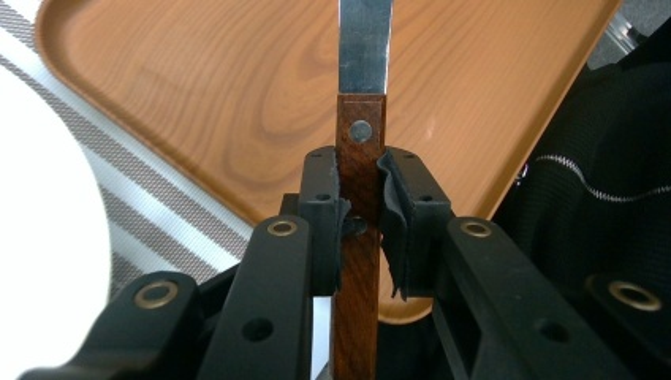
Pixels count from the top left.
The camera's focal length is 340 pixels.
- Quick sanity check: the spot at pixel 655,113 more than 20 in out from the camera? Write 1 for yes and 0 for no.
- 0
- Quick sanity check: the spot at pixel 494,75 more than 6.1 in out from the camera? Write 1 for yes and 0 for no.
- 1
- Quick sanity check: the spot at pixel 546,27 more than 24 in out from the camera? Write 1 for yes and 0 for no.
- 0
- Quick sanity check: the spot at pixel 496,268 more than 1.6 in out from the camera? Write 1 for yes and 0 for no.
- 1
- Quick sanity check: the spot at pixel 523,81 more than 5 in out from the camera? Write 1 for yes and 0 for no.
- 1
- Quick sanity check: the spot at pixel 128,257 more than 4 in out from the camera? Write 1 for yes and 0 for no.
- 1
